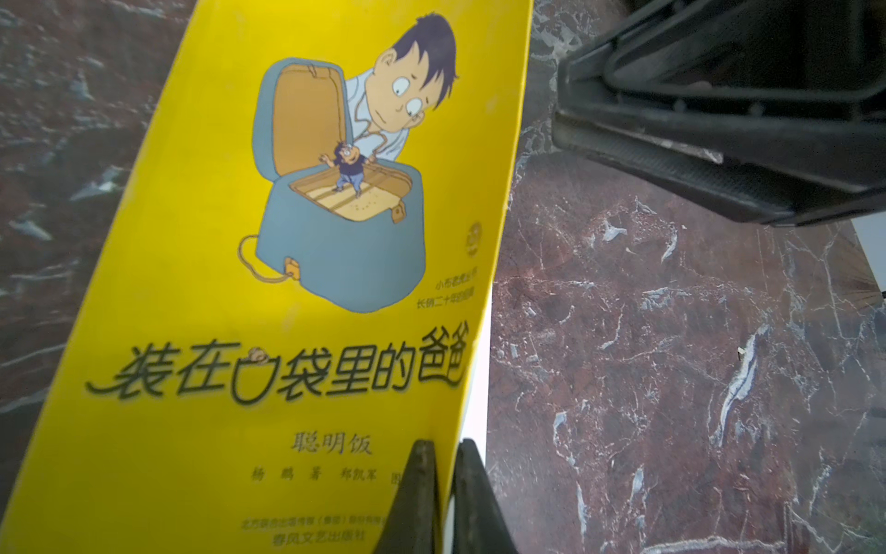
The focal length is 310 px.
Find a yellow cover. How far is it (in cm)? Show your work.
Pixel: (269, 352)
Edges: (106, 243), (480, 319)
Apparent span = √((480 − 106)² + (319 − 243)²) = 382 px
Actual span ≈ 13.0 cm
Depth = focal length × actual span / apparent span = 310 × 13.0 / 382 = 10.5 cm
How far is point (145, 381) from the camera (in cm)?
9.9
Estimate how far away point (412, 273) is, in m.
0.12
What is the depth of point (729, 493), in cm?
20.7
